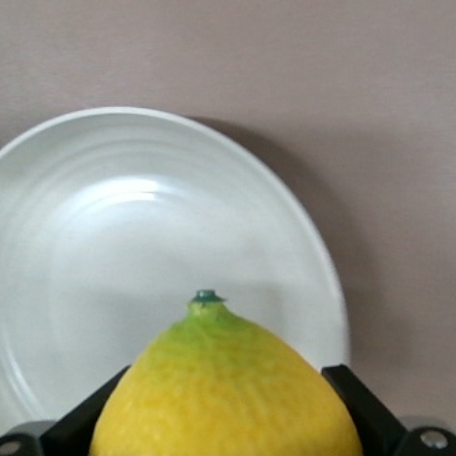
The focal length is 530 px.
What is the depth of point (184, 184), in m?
0.235
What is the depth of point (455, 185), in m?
0.220
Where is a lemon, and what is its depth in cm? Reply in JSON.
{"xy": [219, 421], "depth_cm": 9.9}
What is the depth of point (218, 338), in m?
0.119
